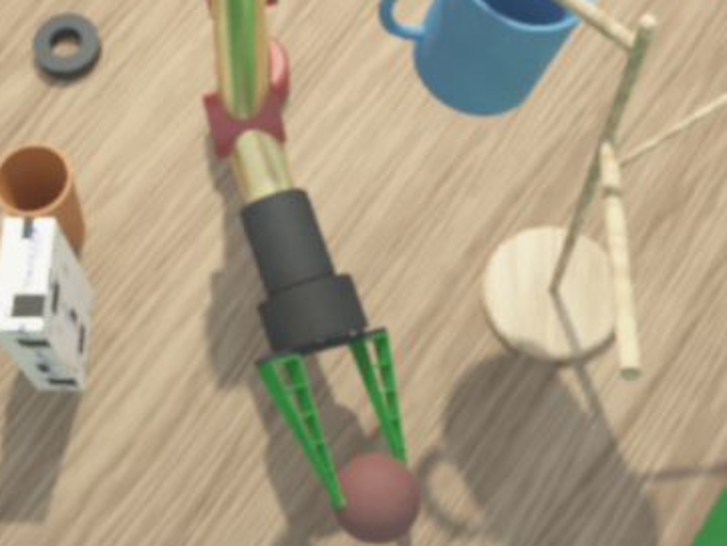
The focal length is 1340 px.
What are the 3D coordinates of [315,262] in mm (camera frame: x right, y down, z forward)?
(-37, -8, 1011)

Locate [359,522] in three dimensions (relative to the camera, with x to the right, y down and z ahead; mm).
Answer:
(-3, 181, 981)

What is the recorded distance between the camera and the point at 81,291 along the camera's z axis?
1.126 meters

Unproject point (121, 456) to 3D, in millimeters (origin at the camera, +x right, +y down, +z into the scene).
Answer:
(-203, 154, 1121)

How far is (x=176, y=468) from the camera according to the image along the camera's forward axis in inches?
43.99

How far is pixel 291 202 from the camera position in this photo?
1.016 meters

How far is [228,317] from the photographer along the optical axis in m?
1.165

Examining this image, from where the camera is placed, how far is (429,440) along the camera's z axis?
1126 mm

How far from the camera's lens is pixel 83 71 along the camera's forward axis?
124.5cm

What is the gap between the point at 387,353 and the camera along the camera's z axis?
1060 mm

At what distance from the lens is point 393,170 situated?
1216mm

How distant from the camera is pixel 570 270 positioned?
1165mm
